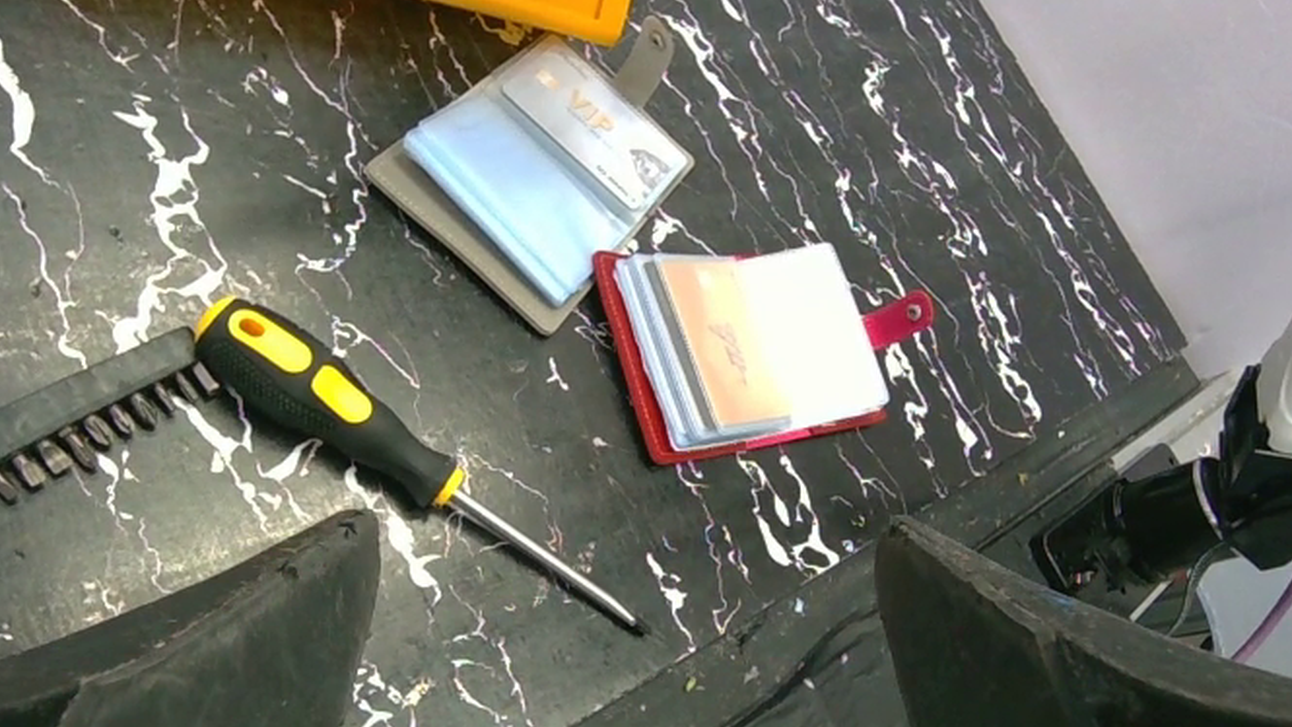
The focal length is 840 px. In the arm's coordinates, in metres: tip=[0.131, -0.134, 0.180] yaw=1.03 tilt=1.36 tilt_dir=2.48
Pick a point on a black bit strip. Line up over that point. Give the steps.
Black bit strip: at (61, 424)
Going straight down, the gripper lands at: (375, 674)
Error right in the picture ≈ -0.109 m
Error up in the picture ≈ 0.064 m
Picture right, in the arm's axes = (cos(yaw), sin(yaw)) = (cos(1.03), sin(1.03)) = (0.515, 0.857)
Picture up, in the arm's axes = (-sin(yaw), cos(yaw)) = (-0.857, 0.515)
Move = error right × picture right + error up × picture up = -0.109 × (0.515, 0.857) + 0.064 × (-0.857, 0.515) = (-0.111, -0.060) m
Target = tip + move = (0.131, -0.134) + (-0.111, -0.060) = (0.020, -0.194) m
Distance to move = √((-0.111)² + (-0.060)²) = 0.126 m
Lined up to begin with (within 0.02 m)? 0.126 ≥ 0.02, so no
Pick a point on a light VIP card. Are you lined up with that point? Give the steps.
Light VIP card: at (607, 131)
Going straight down, the gripper lands at: (375, 674)
Error right in the picture ≈ 0.074 m
Error up in the picture ≈ 0.271 m
Picture right, in the arm's axes = (cos(yaw), sin(yaw)) = (cos(1.03), sin(1.03)) = (0.515, 0.857)
Picture up, in the arm's axes = (-sin(yaw), cos(yaw)) = (-0.857, 0.515)
Move = error right × picture right + error up × picture up = 0.074 × (0.515, 0.857) + 0.271 × (-0.857, 0.515) = (-0.194, 0.203) m
Target = tip + move = (0.131, -0.134) + (-0.194, 0.203) = (-0.063, 0.069) m
Distance to move = √((-0.194)² + 0.203²) = 0.281 m
Lined up (within 0.02 m)? 0.281 ≥ 0.02, so no
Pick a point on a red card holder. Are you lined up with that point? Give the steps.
Red card holder: at (745, 350)
Going straight down, the gripper lands at: (375, 674)
Error right in the picture ≈ 0.153 m
Error up in the picture ≈ 0.165 m
Picture right, in the arm's axes = (cos(yaw), sin(yaw)) = (cos(1.03), sin(1.03)) = (0.515, 0.857)
Picture up, in the arm's axes = (-sin(yaw), cos(yaw)) = (-0.857, 0.515)
Move = error right × picture right + error up × picture up = 0.153 × (0.515, 0.857) + 0.165 × (-0.857, 0.515) = (-0.063, 0.216) m
Target = tip + move = (0.131, -0.134) + (-0.063, 0.216) = (0.068, 0.082) m
Distance to move = √((-0.063)² + 0.216²) = 0.225 m
Lined up (within 0.02 m)? 0.225 ≥ 0.02, so no
